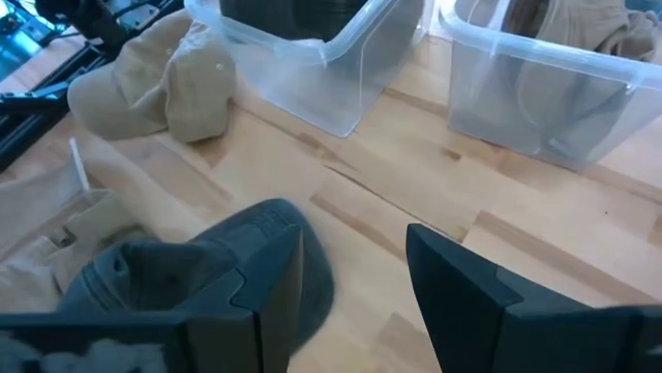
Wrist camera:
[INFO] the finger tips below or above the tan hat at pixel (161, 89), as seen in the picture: Below
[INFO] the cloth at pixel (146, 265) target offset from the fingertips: Left by 7 in; down by 5 in; forward by 6 in
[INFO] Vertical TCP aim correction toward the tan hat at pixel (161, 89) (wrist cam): Up
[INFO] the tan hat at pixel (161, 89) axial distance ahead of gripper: 12 in
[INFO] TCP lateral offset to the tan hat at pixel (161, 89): Left by 8 in
